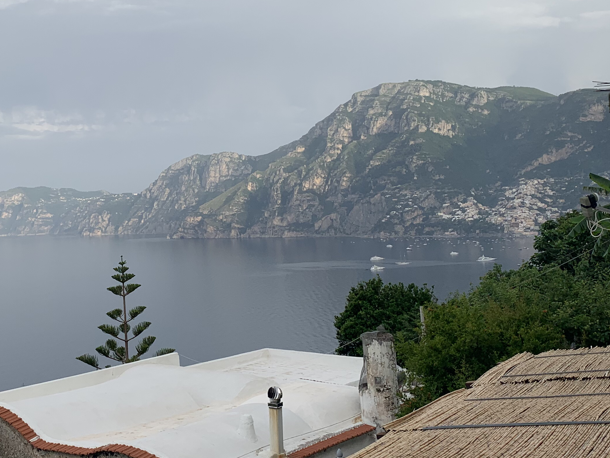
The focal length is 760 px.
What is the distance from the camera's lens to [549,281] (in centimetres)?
2285

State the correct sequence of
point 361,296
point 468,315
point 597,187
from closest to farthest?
point 468,315 < point 597,187 < point 361,296

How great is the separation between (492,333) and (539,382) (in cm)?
565

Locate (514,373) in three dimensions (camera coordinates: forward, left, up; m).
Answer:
(10.04, -2.51, -1.74)

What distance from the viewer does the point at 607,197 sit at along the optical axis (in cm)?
4172

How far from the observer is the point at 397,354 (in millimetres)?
17955

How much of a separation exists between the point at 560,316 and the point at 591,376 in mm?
8569

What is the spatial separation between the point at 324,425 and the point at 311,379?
14.2ft

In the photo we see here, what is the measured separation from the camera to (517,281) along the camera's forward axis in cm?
2262

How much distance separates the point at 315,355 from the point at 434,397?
28.3 feet

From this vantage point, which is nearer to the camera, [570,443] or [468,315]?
[570,443]

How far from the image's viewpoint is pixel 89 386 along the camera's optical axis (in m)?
17.7

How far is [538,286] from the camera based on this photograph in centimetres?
2212

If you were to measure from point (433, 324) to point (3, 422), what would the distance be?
8.35 metres

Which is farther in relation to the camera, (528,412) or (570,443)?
(528,412)

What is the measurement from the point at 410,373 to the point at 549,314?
141 inches

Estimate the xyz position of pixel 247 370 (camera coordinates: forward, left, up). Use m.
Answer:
(21.58, 1.64, -3.91)

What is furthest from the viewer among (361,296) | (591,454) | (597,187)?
(361,296)

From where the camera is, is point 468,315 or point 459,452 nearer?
point 459,452

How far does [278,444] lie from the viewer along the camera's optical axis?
1247cm

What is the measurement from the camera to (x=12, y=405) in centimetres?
1510

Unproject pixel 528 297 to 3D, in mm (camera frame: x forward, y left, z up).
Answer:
(18476, -4963, -1500)

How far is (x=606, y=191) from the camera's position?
2306 centimetres
